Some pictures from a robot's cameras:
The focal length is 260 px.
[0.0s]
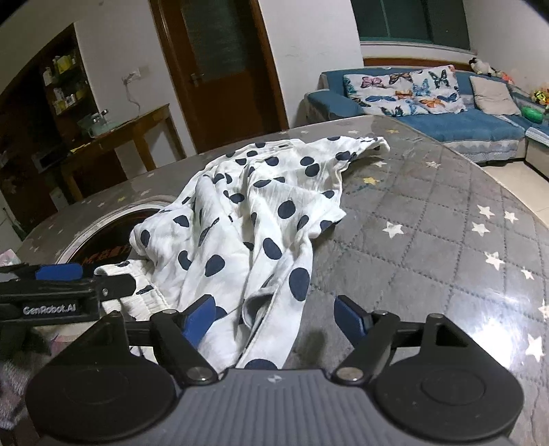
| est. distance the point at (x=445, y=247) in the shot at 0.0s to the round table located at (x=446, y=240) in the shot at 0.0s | 10 millimeters |
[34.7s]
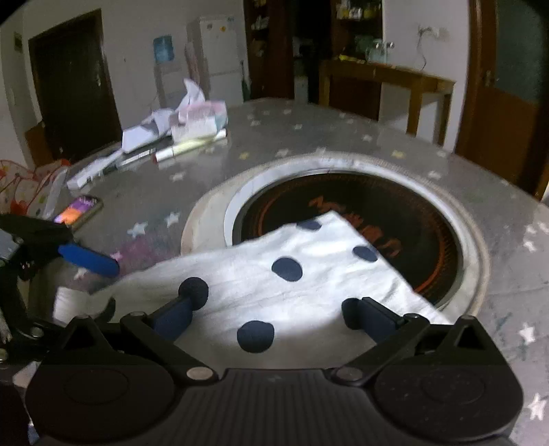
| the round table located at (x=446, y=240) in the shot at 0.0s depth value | 210 millimeters |
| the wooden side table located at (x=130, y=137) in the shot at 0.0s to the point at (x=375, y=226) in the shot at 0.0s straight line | 1602 millimeters |
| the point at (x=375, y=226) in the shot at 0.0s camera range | 253 millimeters |
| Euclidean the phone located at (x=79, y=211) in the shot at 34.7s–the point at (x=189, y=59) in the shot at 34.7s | 3442 millimeters |
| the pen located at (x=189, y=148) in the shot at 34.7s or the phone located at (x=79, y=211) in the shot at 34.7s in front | The phone |
